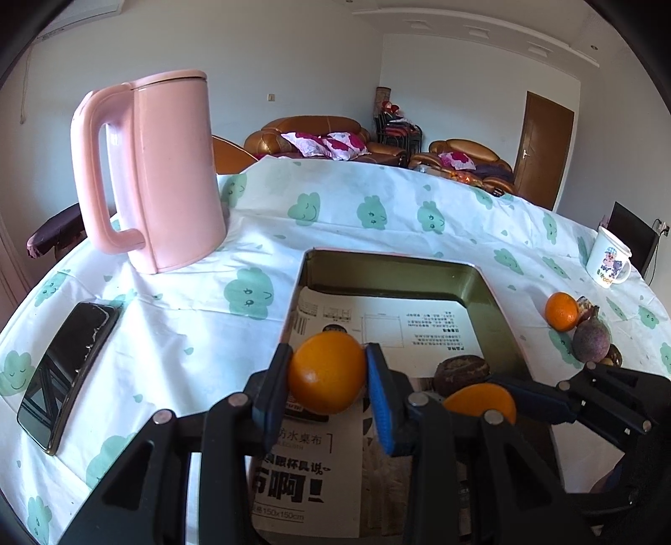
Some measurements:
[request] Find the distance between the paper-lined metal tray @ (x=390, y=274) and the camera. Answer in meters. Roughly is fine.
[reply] About 0.21 m from the camera.
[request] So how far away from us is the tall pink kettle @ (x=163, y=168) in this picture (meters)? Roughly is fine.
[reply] The tall pink kettle @ (x=163, y=168) sits about 0.19 m away.
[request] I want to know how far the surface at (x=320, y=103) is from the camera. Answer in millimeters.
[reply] Close to 2766 mm.
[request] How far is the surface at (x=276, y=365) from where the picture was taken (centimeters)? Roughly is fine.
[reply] I'd say 10 cm.
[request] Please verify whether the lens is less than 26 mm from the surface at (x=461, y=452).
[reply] No
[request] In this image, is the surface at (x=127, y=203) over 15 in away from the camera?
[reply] No
